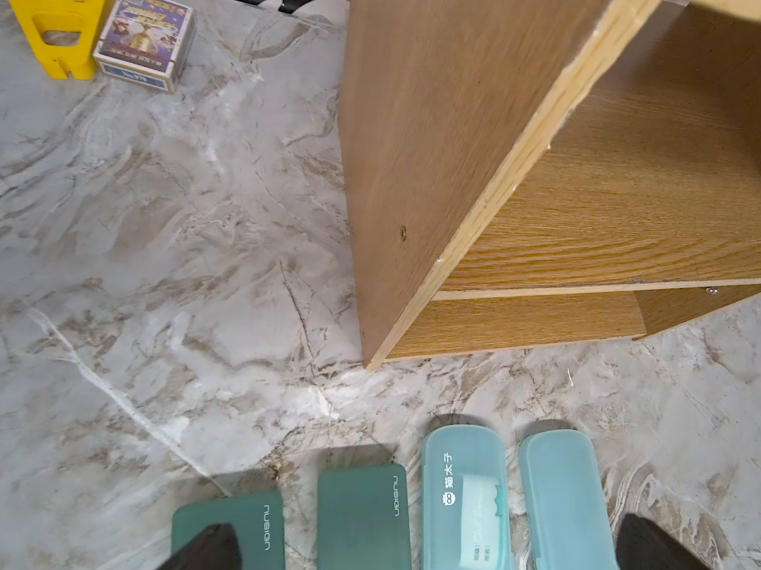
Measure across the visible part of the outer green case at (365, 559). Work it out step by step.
Actual size ≈ 6.7 cm
Endpoints: (318, 559), (411, 559)
Apparent size = 411 - 318 = 93 px
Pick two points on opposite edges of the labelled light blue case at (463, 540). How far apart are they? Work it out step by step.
Actual size ≈ 7.3 cm
Endpoints: (423, 540), (509, 540)
Apparent size = 509 - 423 = 86 px
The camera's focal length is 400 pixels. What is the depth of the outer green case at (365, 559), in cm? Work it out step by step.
Depth = focal length · actual size / apparent size = 400 · 6.7 / 93 = 28.8 cm
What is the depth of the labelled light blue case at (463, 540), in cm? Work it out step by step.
Depth = focal length · actual size / apparent size = 400 · 7.3 / 86 = 34.0 cm
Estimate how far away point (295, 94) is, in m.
0.418
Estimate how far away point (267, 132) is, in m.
0.395
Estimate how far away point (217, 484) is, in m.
0.294
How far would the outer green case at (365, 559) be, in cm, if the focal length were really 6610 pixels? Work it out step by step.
Depth = focal length · actual size / apparent size = 6610 · 6.7 / 93 = 476.2 cm
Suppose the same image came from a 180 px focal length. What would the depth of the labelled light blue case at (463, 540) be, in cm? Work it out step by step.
Depth = focal length · actual size / apparent size = 180 · 7.3 / 86 = 15.3 cm
